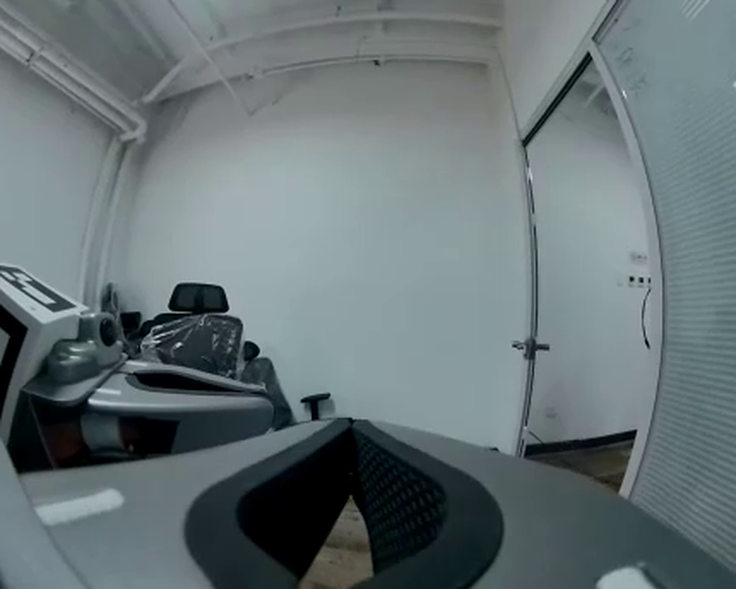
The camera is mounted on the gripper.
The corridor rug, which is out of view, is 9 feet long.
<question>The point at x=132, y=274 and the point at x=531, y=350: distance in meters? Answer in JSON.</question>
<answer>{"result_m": 2.80}</answer>
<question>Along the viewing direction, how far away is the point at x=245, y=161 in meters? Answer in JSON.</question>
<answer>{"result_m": 1.76}</answer>
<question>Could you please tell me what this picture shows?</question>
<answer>It shows a wide-angle view of a white-walled room with grey and black equipment in the foreground, an office chair partly covered in clear plastic, and a glass partition with a doorway on the right.</answer>
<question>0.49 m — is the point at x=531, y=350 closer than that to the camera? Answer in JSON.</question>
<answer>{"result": false}</answer>
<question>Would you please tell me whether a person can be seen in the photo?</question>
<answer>No, nobody is visible.</answer>
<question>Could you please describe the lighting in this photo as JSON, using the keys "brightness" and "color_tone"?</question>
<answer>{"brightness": "dim", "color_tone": "cool"}</answer>
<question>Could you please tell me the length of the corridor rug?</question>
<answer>The corridor rug is 9 feet long.</answer>
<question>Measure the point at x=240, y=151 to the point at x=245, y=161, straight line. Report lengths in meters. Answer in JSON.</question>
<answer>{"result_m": 0.13}</answer>
